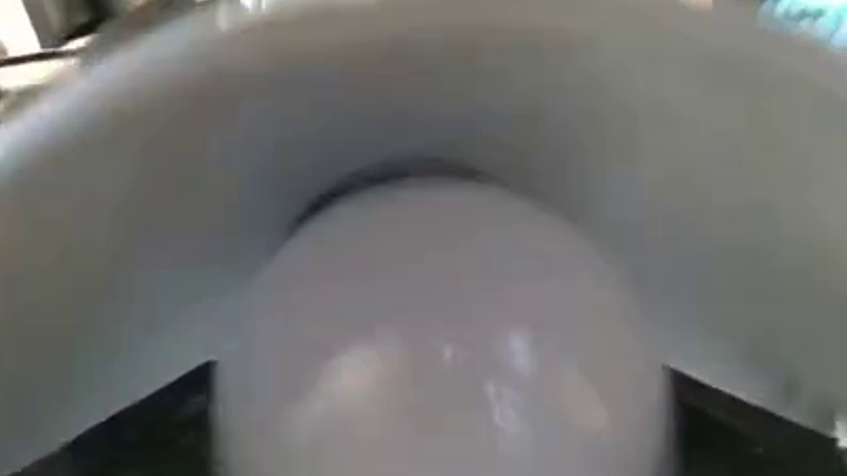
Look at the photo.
In the wrist view, how should the gripper be shifted to sit in line with the white lightbulb seen at [437, 384] (cm)? Return JSON. Positive means right and down.
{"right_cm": -0.3, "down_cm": -1.2}
Find the depth of the white lightbulb seen at [437, 384]. I need it in cm. Return JSON.
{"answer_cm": 8.7}
